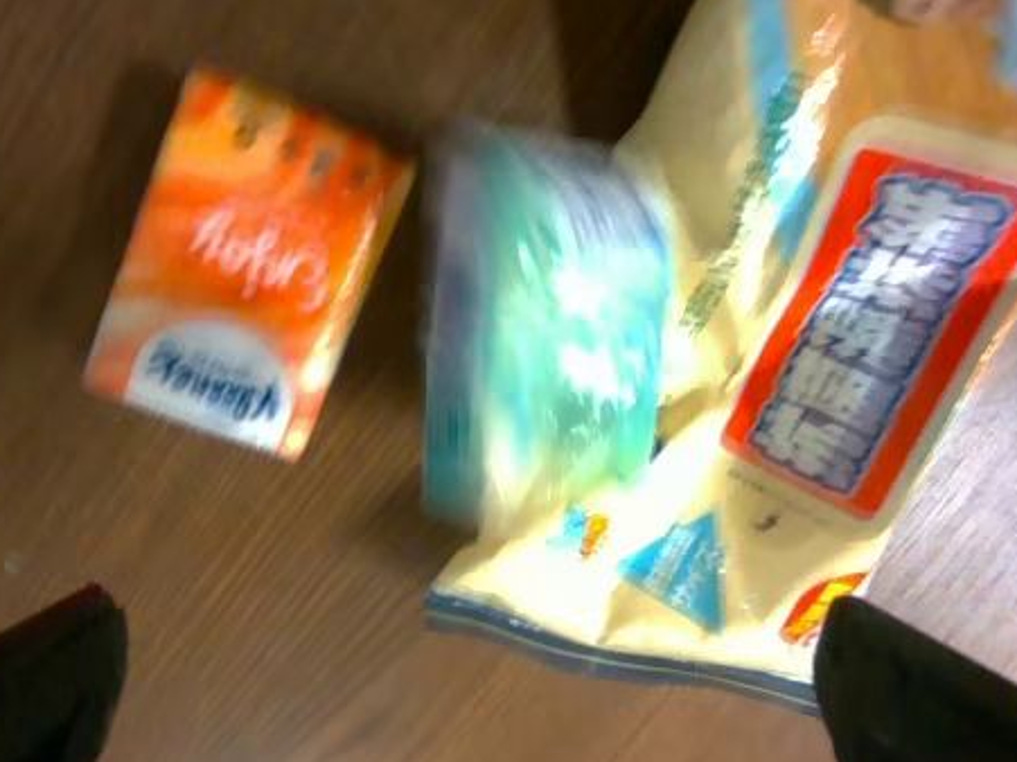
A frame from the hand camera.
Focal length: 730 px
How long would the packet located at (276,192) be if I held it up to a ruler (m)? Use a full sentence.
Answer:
Measured end to end, the packet located at (276,192) is approximately 0.076m.
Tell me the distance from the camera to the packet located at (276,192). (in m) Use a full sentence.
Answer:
The estimated depth of the packet located at (276,192) from the camera is 0.163m.
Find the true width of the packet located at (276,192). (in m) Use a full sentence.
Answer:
The width of the packet located at (276,192) is 0.051m.
